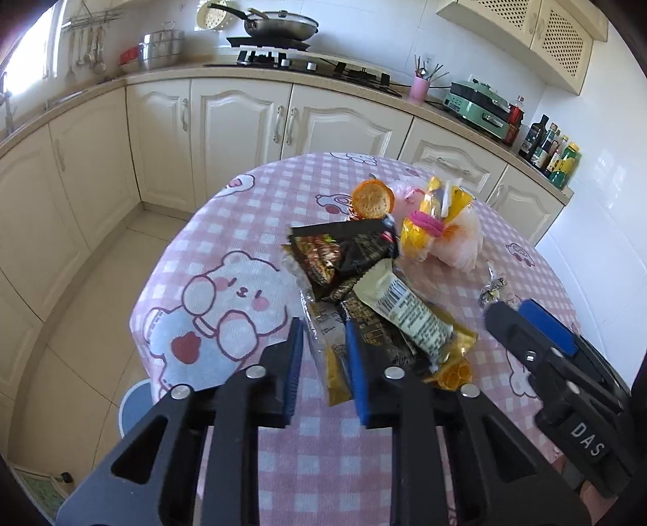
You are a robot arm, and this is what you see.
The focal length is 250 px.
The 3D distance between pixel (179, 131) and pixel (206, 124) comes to 0.15 meters.
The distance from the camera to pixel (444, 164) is 0.76 meters.
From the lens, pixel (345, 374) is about 0.11 meters away.
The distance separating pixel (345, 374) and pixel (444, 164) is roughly 0.87 meters.
